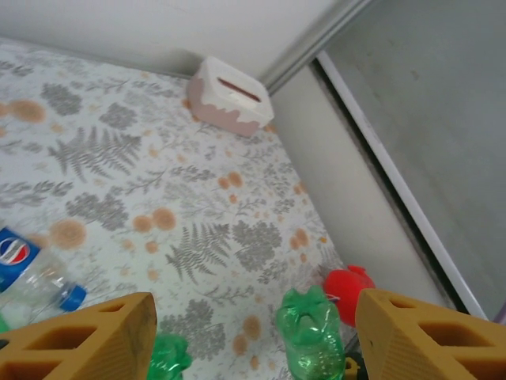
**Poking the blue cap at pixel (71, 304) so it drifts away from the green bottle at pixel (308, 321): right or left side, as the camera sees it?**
right

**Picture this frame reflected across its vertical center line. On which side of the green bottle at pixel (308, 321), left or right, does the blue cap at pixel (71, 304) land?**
right

